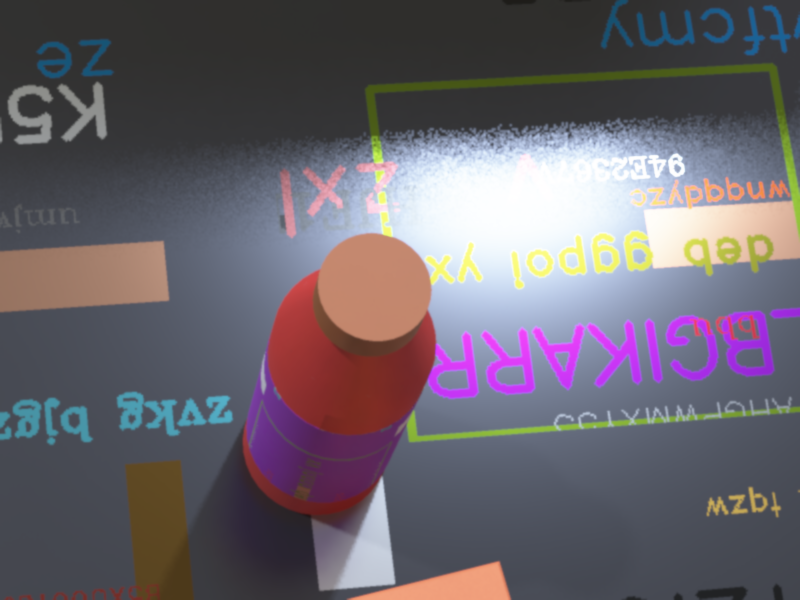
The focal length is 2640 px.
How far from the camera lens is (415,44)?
2.875ft

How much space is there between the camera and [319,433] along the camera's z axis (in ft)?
2.426

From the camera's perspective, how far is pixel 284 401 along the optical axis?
737 mm

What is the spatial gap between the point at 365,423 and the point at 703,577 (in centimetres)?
15.5

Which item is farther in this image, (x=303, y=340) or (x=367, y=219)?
(x=367, y=219)

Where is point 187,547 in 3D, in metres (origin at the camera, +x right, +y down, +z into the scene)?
(-0.065, 0.076, 0.809)

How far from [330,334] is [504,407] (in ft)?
0.510

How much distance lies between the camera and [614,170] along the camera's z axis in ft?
2.857

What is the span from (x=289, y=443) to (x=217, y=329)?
0.274 ft

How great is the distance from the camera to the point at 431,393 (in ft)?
2.743

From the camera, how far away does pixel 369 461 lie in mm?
770

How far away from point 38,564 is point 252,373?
90 millimetres

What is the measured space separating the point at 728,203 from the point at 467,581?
0.594 feet

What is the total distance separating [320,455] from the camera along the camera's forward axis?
758mm

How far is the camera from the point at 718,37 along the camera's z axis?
0.892 meters

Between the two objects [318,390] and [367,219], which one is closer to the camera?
[318,390]

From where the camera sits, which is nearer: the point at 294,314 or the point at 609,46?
the point at 294,314

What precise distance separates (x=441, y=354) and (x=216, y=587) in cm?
10.5

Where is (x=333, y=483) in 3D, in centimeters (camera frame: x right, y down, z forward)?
(-2.0, 5.4, 78.4)

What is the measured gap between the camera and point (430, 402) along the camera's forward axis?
835 mm

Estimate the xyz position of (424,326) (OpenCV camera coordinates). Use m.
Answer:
(0.007, 0.007, 0.717)
